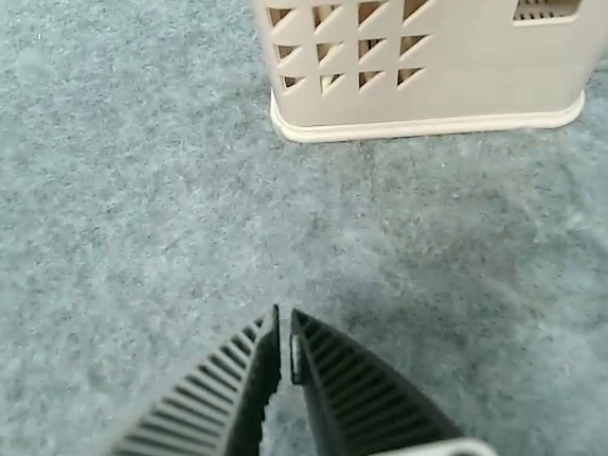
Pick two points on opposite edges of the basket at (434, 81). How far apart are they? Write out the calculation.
Real span: about 12.6 cm
Opposite edges: (266, 64), (595, 64)
Span in the image = 595 - 266 = 329 px
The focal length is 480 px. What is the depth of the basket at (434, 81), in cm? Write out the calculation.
Depth = focal length * real span / span in the image = 480 * 12.6 / 329 = 18.4 cm
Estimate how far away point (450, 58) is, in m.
0.179
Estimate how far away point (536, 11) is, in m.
0.166
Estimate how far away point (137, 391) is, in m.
0.174
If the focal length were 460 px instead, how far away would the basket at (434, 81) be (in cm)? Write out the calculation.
Depth = focal length * real span / span in the image = 460 * 12.6 / 329 = 17.6 cm
